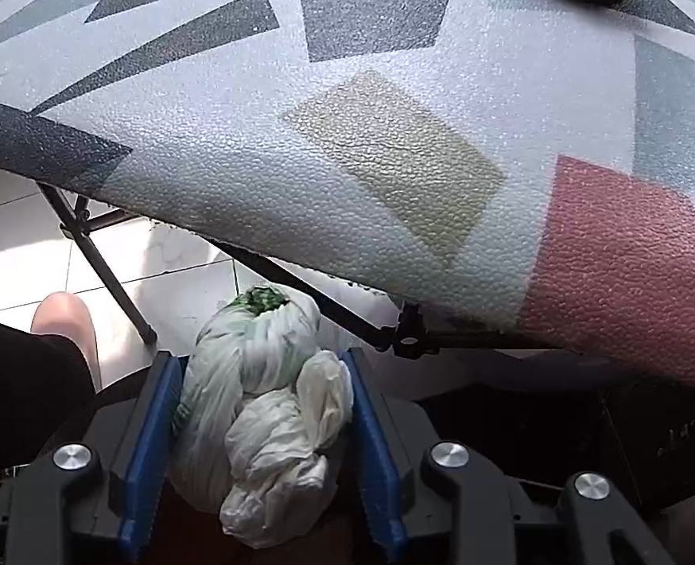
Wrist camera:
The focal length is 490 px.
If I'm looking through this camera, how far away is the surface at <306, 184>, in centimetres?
Maybe 16 cm.
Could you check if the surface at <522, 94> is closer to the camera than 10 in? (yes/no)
yes
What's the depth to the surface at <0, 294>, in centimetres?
The depth is 73 cm.
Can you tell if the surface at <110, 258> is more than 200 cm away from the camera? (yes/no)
no
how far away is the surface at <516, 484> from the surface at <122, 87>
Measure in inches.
Looks like 9 in.
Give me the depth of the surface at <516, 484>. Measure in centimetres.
8 cm.
